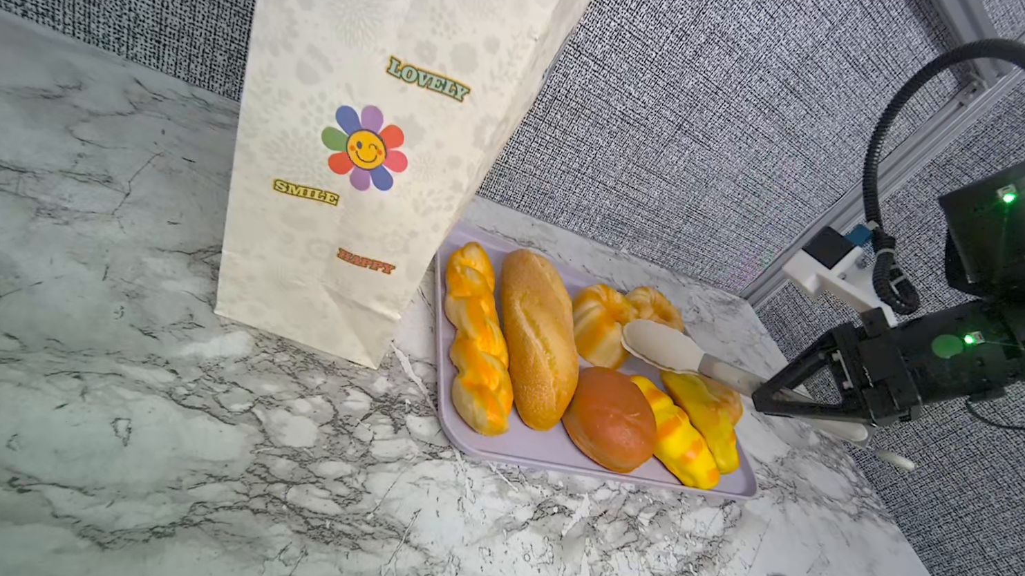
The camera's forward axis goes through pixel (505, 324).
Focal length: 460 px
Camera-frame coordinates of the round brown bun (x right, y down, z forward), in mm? 69, 64, 397
